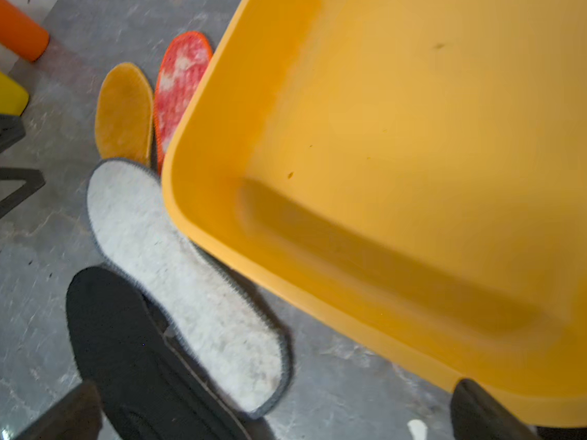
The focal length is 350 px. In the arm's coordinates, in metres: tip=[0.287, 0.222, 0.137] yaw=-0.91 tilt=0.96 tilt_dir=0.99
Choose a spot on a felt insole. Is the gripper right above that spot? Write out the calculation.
Felt insole: pixel (233, 341)
Going straight down, the gripper lands at: (367, 389)
Gap right in the image: about -0.086 m
Gap up in the image: about 0.026 m
Image right, in the arm's axes = (cos(yaw), sin(yaw)) = (cos(-0.91), sin(-0.91)) = (0.614, -0.790)
Image up, in the arm's axes = (-sin(yaw), cos(yaw)) = (0.790, 0.614)
Move = gap right * image right + gap up * image up = -0.086 * (0.614, -0.790) + 0.026 * (0.790, 0.614) = (-0.032, 0.084) m
Target = tip + move = (0.287, 0.222) + (-0.032, 0.084) = (0.255, 0.306) m
Length of the move = sqrt((-0.032)^2 + 0.084^2) = 0.090 m
Lined up (within 0.02 m)? 0.090 >= 0.02, so no
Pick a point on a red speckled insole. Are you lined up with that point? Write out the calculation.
Red speckled insole: pixel (188, 54)
Going straight down, the gripper lands at: (367, 389)
Gap right in the image: about -0.150 m
Gap up in the image: about 0.291 m
Image right, in the arm's axes = (cos(yaw), sin(yaw)) = (cos(-0.91), sin(-0.91)) = (0.614, -0.790)
Image up, in the arm's axes = (-sin(yaw), cos(yaw)) = (0.790, 0.614)
Move = gap right * image right + gap up * image up = -0.150 * (0.614, -0.790) + 0.291 * (0.790, 0.614) = (0.138, 0.297) m
Target = tip + move = (0.287, 0.222) + (0.138, 0.297) = (0.425, 0.519) m
Length of the move = sqrt(0.138^2 + 0.297^2) = 0.327 m
Lined up (within 0.02 m)? 0.327 >= 0.02, so no
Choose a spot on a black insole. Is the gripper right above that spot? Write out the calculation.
Black insole: pixel (185, 436)
Going straight down, the gripper lands at: (367, 389)
Gap right in the image: about -0.123 m
Gap up in the image: about -0.029 m
Image right, in the arm's axes = (cos(yaw), sin(yaw)) = (cos(-0.91), sin(-0.91)) = (0.614, -0.790)
Image up, in the arm's axes = (-sin(yaw), cos(yaw)) = (0.790, 0.614)
Move = gap right * image right + gap up * image up = -0.123 * (0.614, -0.790) + (-0.029) * (0.790, 0.614) = (-0.098, 0.079) m
Target = tip + move = (0.287, 0.222) + (-0.098, 0.079) = (0.189, 0.301) m
Length of the move = sqrt((-0.098)^2 + 0.079^2) = 0.126 m
Lined up (within 0.02 m)? 0.126 >= 0.02, so no
